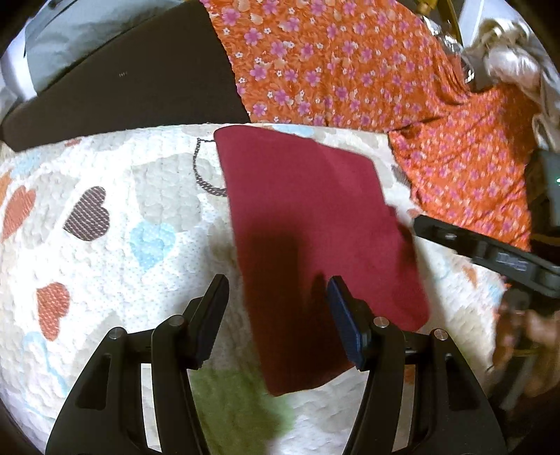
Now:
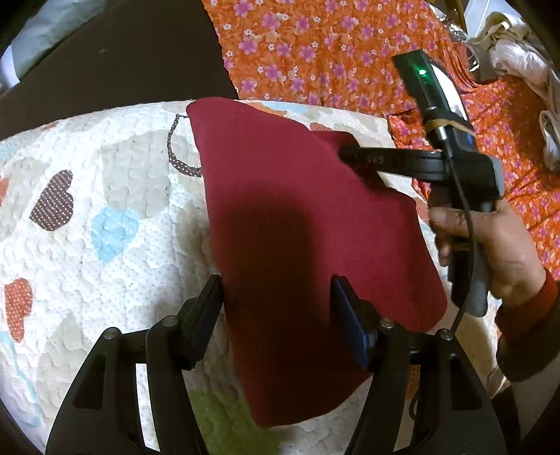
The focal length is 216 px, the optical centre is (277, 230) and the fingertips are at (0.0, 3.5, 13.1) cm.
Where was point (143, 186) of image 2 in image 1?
[175, 204]
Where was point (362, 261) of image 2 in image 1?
[361, 266]
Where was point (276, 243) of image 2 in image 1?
[294, 250]
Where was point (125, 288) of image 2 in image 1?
[167, 289]
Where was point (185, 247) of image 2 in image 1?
[217, 255]
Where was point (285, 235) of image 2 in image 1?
[300, 244]
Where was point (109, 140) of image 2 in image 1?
[137, 160]
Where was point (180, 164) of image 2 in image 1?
[206, 185]
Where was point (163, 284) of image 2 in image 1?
[201, 285]
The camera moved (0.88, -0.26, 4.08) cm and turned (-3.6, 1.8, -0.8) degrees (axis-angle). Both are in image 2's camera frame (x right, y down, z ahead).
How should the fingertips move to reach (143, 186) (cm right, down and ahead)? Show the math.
Match in image 1: (175, 204)
Lens distortion: too large to triangulate
Estimated depth ~ 17.5 cm
Right of the camera ~ -12.8 cm
Down from the camera ~ -4.2 cm
From the fingertips = (right, down, depth) - fingertips = (-12.8, -4.2, 17.5) - (0.0, 3.5, 13.1) = (-12.8, -7.7, 4.4) cm
Between the fingers? no
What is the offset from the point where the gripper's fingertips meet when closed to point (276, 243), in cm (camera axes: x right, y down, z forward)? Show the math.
Match in image 1: (294, 250)
Lens distortion: small
Corrected for the turn = (294, 250) rotated by (3.6, -1.8, 0.8) degrees = (287, 237)
Shift in x = 287 - 276 = 11 px
Pixels from centre = 287 - 277 = 10 px
Depth = (focal length * move right - pixels from centre * move ahead) / shift = (216 * 0.88 - 10 * 4.08) / 11 = (190.08 - 40.8) / 11 = 149.28 / 11 = 13.6 cm
Right of the camera = (x - centre x) * depth / focal length = (276 - 277) * 13.6 / 216 = -0.1 cm
Down from the camera = (y - centre y) * depth / focal length = (243 - 230) * 13.6 / 216 = 0.8 cm
From the fingertips = (right, down, depth) - fingertips = (-0.1, 0.8, 13.6) - (0.0, 3.5, 13.1) = (-0.1, -2.7, 0.5) cm
Between the fingers? no
